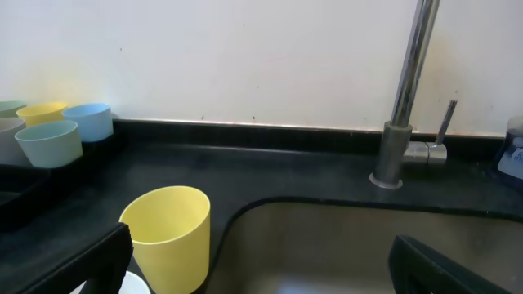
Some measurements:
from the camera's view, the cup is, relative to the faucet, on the left.
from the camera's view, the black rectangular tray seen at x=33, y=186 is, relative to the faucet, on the left.
